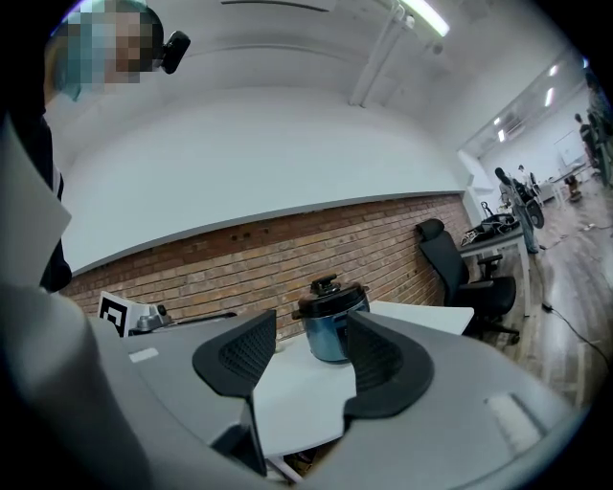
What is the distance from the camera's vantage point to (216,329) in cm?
6.6

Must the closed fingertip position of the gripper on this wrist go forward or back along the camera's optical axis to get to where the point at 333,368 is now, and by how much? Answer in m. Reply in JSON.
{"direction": "forward", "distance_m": 0.252}

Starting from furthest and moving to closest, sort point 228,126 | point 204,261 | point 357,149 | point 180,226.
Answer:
point 357,149, point 228,126, point 204,261, point 180,226

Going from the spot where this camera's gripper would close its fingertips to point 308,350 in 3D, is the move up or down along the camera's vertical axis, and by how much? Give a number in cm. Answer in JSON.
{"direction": "down", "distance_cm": 40.0}

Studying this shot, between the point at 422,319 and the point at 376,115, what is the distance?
221.9cm

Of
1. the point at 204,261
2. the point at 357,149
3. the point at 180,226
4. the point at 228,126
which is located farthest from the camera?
the point at 357,149

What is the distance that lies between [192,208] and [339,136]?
3.959 feet

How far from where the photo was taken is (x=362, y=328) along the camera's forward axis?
84 mm

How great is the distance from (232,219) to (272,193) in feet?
0.84

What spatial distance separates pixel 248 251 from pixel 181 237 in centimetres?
39.3

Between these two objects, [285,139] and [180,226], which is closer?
[180,226]

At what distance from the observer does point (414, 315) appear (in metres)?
0.49

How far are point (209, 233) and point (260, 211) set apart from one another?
0.36 meters

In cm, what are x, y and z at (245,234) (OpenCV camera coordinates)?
(-36.8, -4.1, 81.0)

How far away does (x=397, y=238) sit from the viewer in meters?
1.06

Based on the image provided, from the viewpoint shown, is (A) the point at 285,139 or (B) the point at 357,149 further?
(B) the point at 357,149

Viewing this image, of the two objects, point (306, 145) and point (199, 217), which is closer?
point (199, 217)

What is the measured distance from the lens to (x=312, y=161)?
89.9cm

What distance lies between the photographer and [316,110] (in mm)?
1122

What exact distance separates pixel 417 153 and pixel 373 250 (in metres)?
1.48

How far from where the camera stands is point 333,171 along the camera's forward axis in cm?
91.4

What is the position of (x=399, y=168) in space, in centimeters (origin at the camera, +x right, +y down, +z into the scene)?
(85.1, -68.1, 113.4)

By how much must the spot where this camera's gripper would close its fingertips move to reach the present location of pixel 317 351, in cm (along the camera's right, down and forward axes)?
(3.7, 30.7, 30.1)

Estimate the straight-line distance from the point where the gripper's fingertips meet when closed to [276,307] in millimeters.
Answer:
723

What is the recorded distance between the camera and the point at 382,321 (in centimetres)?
8.1

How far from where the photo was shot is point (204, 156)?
73.0 centimetres

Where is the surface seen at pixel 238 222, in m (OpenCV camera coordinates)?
(-0.376, -0.106, 0.737)
